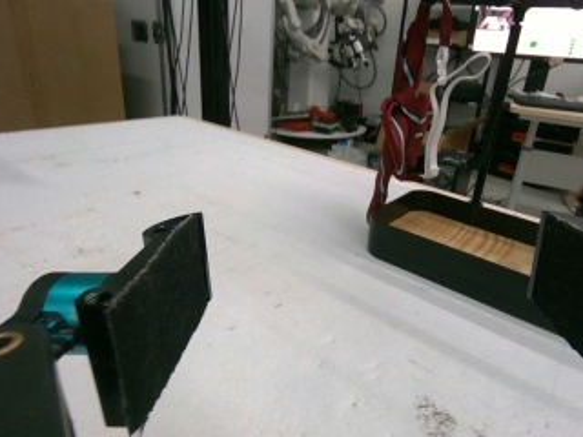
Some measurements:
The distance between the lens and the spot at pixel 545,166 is 160.7 cm.
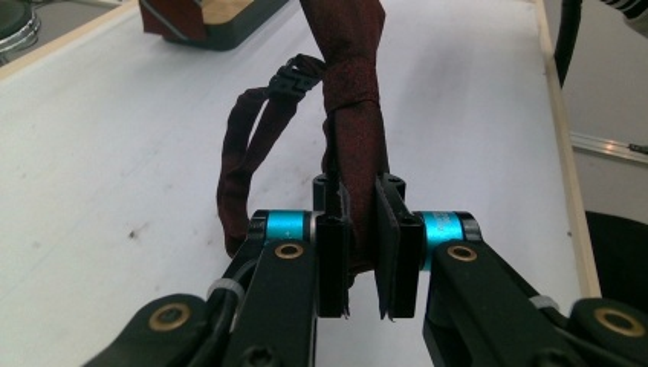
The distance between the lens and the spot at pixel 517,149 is 26.0 cm.
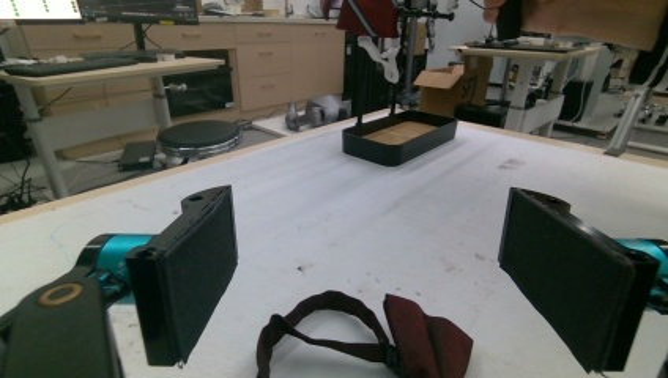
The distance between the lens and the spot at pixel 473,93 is 235.1 cm.
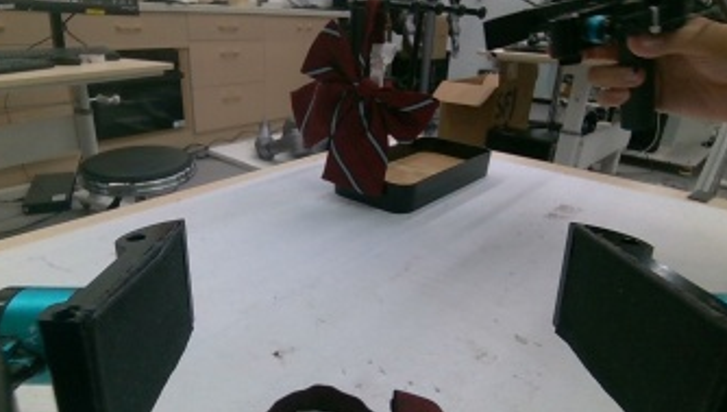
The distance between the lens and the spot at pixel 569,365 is 27.0 cm.
